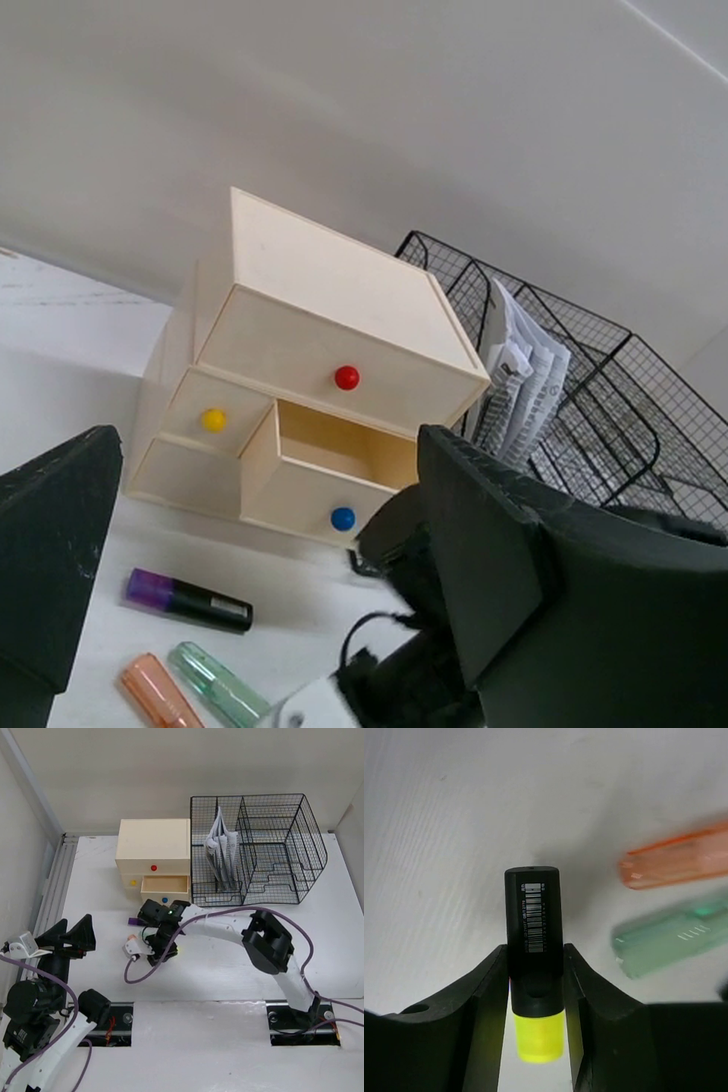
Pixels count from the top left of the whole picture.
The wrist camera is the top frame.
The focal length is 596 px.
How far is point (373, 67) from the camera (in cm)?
65.0
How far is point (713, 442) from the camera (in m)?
0.914
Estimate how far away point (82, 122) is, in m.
0.657
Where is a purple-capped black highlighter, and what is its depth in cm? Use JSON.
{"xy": [188, 601], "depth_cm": 46.4}
